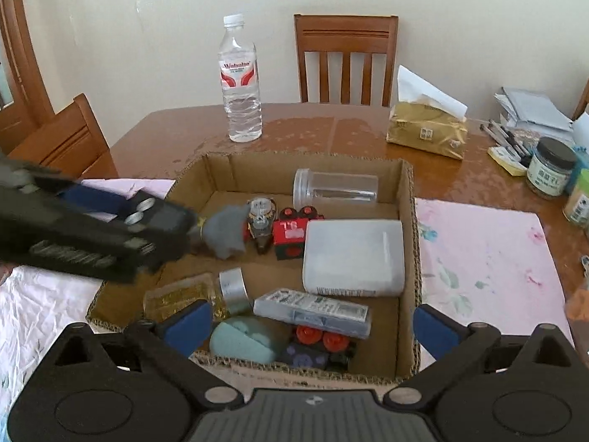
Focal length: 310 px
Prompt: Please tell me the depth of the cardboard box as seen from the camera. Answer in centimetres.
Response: around 25.0 cm

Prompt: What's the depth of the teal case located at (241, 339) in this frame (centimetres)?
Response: around 23.0 cm

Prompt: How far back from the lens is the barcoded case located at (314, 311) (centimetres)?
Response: around 22.2 cm

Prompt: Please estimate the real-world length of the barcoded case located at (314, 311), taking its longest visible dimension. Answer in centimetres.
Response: around 8.7 cm

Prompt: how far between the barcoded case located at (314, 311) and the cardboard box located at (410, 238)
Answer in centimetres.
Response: around 9.9 cm

